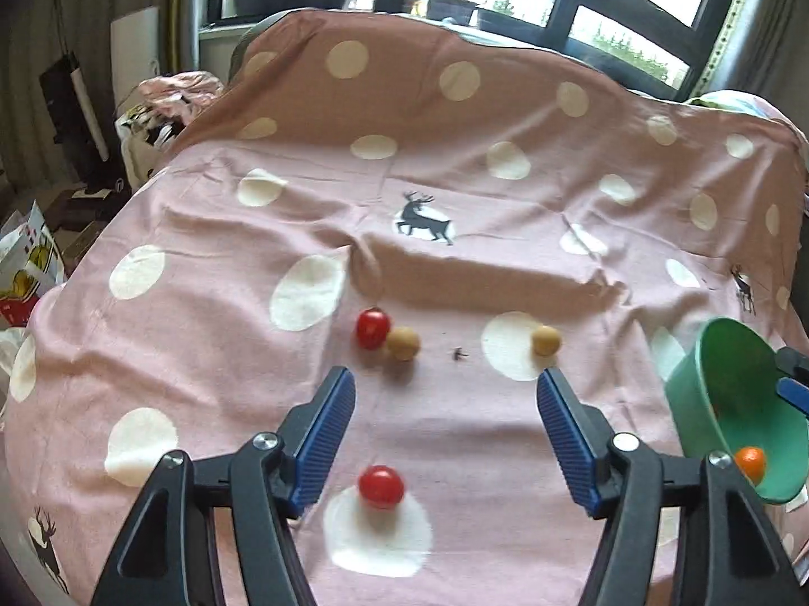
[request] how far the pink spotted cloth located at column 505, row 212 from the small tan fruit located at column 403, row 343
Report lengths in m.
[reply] 0.246 meters
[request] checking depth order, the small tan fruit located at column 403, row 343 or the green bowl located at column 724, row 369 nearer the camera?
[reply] the small tan fruit
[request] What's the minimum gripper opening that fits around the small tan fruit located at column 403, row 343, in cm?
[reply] 2.6 centimeters
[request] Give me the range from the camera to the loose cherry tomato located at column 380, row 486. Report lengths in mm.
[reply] 170 millimeters
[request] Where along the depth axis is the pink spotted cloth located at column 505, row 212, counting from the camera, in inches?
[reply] 16.6 inches
